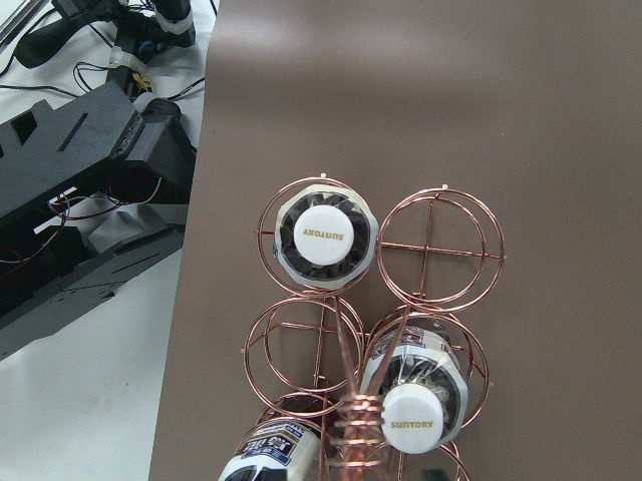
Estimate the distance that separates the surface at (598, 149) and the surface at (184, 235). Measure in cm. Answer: 40.2 centimeters
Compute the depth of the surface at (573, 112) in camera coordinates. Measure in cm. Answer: 42.1 centimeters
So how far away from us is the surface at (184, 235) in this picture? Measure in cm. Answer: 48.1 centimeters
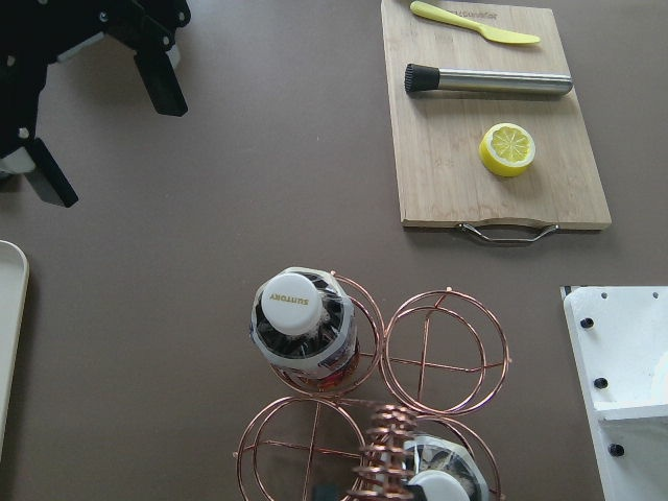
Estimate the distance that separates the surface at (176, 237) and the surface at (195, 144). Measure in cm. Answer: 11.4 centimeters
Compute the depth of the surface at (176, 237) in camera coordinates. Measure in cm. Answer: 49.7 centimeters
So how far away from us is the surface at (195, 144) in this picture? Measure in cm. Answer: 54.1 centimeters
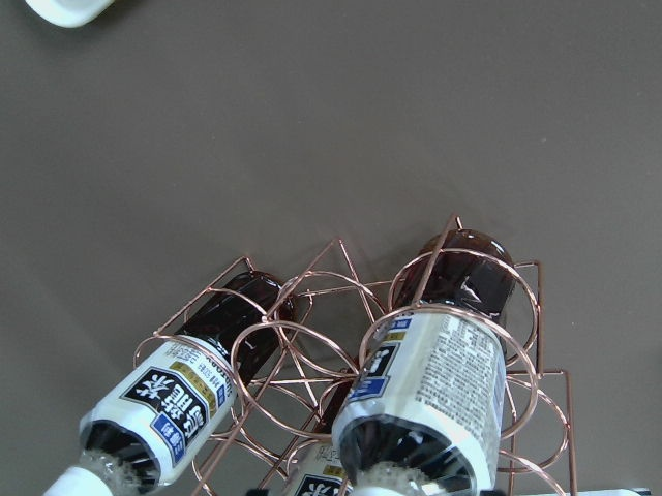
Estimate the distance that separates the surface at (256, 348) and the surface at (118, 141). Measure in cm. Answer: 19.1 centimeters
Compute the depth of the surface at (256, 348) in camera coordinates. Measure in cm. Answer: 35.0 centimeters
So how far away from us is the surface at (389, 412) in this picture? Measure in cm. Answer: 17.3 centimeters
